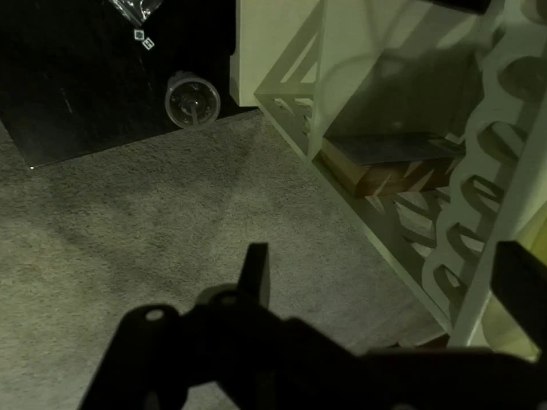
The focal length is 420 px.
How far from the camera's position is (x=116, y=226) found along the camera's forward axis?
1.460 meters

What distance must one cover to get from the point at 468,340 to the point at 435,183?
0.889 feet

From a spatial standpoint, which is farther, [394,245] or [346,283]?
[346,283]

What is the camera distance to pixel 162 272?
161.5cm

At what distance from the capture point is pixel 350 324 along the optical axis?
213.8cm

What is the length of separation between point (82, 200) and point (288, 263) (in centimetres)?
82.8

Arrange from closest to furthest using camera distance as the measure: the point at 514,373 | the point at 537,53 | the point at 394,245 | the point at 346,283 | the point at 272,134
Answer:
the point at 514,373, the point at 537,53, the point at 394,245, the point at 272,134, the point at 346,283

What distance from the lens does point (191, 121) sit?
758 millimetres

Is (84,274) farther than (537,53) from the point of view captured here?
Yes

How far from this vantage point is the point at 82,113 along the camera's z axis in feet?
2.770

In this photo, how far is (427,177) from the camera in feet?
1.617

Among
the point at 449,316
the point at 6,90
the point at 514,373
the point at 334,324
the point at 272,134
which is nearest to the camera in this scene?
the point at 514,373

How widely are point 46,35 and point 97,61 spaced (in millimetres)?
86

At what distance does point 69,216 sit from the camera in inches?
54.82

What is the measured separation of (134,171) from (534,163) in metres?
1.314

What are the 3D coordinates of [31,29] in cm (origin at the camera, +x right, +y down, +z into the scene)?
(-41.3, -30.0, 75.2)

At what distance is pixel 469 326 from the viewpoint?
0.863 ft

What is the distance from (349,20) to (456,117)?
230 mm

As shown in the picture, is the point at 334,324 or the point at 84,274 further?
the point at 334,324

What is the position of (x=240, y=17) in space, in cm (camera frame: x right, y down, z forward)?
(-5.9, -33.6, 75.9)

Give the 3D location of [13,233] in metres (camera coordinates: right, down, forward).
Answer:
(-0.805, 0.088, 1.369)

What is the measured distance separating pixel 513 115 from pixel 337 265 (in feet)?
5.523

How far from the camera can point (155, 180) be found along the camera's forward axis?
141.6 cm
